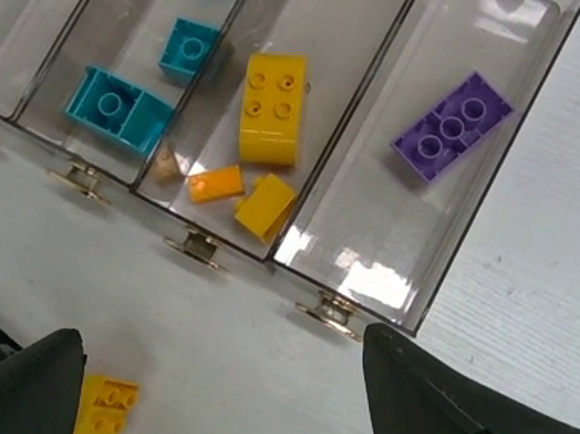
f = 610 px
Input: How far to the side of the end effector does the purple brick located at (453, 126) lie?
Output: 12.4 centimetres right
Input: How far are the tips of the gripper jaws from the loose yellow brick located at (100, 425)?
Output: 19.3 centimetres
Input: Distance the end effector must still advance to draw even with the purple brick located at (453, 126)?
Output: 19.2 centimetres
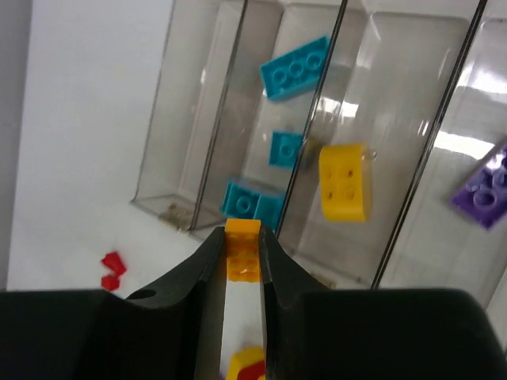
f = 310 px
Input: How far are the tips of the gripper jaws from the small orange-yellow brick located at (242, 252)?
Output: 0.9 centimetres
